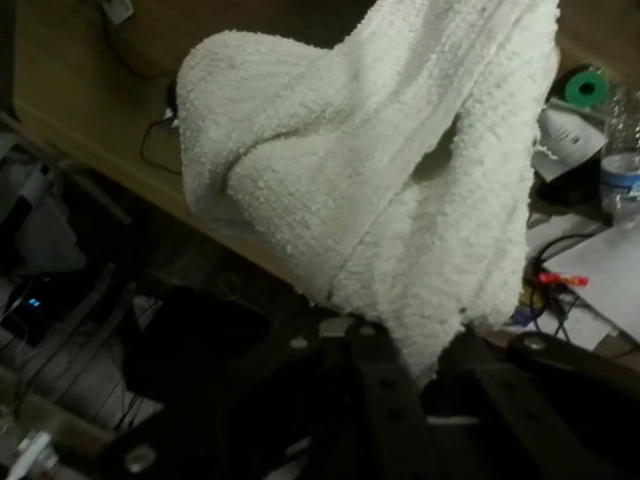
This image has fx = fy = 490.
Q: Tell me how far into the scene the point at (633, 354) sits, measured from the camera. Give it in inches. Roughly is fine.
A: The camera is 36 inches from the point at (633, 354).
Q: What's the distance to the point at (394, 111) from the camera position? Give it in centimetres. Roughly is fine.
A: It's 15 centimetres away.
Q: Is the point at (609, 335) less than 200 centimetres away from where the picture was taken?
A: Yes.
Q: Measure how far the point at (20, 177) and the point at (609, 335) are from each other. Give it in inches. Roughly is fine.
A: That's roughly 61 inches.
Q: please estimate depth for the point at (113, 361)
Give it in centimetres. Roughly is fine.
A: About 251 centimetres from the camera.
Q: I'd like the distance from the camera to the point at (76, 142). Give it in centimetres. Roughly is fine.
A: Somewhere near 99 centimetres.
